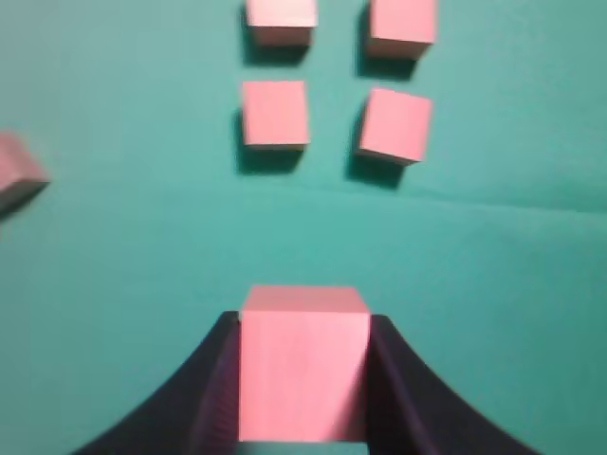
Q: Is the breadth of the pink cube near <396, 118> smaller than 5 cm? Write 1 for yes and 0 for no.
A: 1
